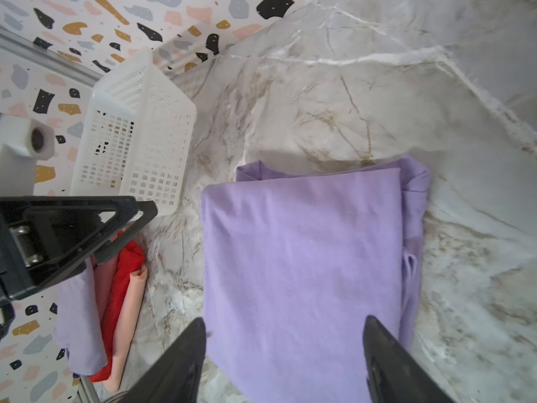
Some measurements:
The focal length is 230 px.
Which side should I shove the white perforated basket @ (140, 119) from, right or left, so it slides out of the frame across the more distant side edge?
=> left
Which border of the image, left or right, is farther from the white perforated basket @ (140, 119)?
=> right
